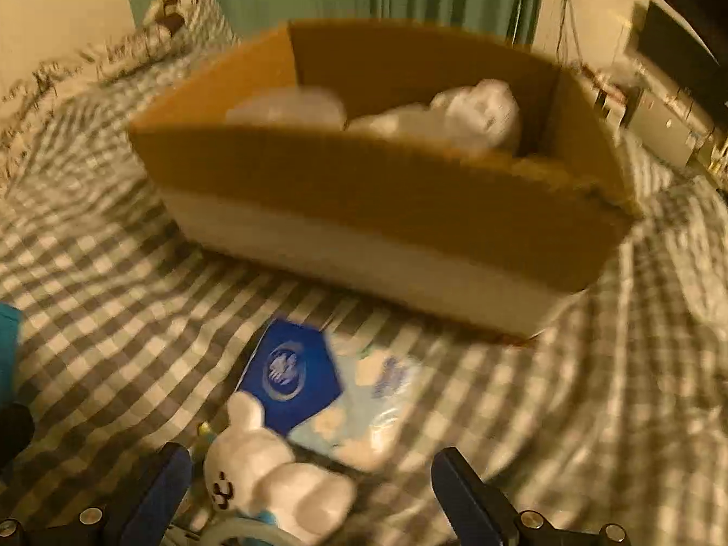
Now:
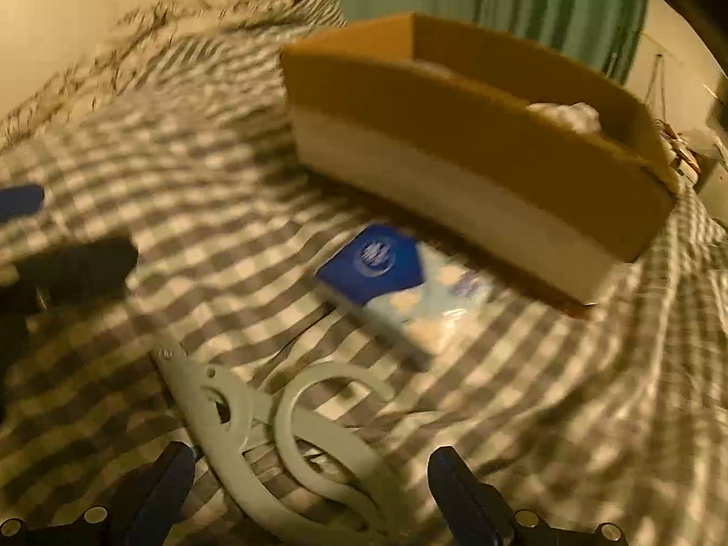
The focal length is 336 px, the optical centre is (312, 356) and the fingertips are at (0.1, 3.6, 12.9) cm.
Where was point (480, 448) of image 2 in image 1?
[426, 531]
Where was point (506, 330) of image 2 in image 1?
[439, 398]
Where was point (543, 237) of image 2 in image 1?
[468, 286]
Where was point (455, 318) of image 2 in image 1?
[385, 422]
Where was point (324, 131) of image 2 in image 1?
[198, 210]
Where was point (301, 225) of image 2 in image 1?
[200, 323]
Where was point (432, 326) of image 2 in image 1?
[363, 444]
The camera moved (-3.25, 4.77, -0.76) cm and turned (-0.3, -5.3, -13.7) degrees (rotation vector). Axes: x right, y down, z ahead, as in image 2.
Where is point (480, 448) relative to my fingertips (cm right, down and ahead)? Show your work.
Same point in image 1: (426, 531)
Lens distortion: too large to triangulate
Estimated depth ≈ 13.1 cm
Right of the camera ≈ 7.5 cm
Down from the camera ≈ 4.1 cm
From the fingertips = (right, down, depth) − fingertips = (7.5, 4.1, 13.1) − (0.1, 3.6, 12.9) = (7.4, 0.5, 0.2) cm
Would the fingertips close on that exact spot? no
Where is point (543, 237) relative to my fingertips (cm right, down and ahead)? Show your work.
Same point in image 1: (468, 286)
Lens distortion: too large to triangulate
Estimated depth ≈ 12.8 cm
Right of the camera ≈ 11.3 cm
Down from the camera ≈ -5.8 cm
From the fingertips = (right, down, depth) − fingertips = (11.3, -5.8, 12.8) − (0.1, 3.6, 12.9) = (11.2, -9.4, -0.1) cm
Would the fingertips close on that exact spot? no
